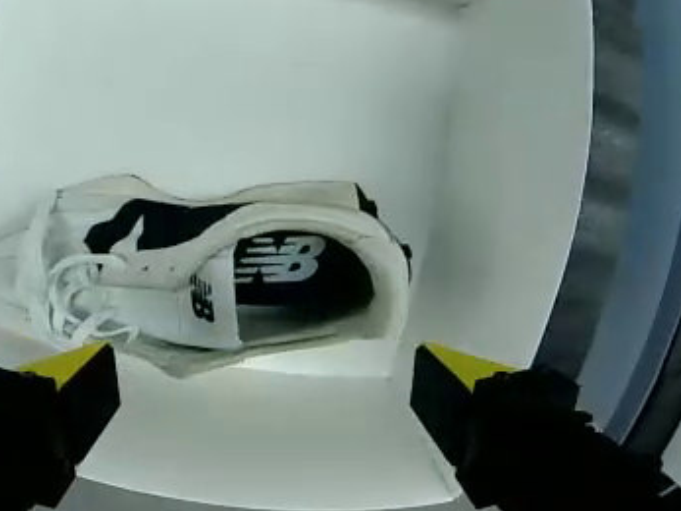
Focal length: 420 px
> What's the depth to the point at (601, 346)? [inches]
The point at (601, 346) appears at a camera distance of 16.0 in.
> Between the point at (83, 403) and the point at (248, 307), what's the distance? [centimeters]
The vector from the point at (83, 403) to the point at (248, 307) has a length of 17.3 cm.
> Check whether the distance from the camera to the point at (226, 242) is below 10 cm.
No.
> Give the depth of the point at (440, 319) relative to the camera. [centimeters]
Seen from the camera, the point at (440, 319) lies at a depth of 28.3 cm.
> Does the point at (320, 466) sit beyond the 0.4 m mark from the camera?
No.
